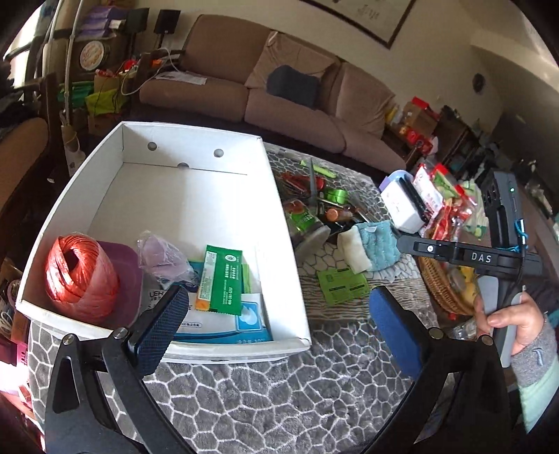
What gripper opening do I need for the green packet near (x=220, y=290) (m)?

approximately 0.057 metres

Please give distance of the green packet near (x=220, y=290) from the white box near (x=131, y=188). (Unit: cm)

approximately 27.5 centimetres

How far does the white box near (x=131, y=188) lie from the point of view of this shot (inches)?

approximately 13.6 inches

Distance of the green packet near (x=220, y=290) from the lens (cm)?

approximately 26.6 centimetres

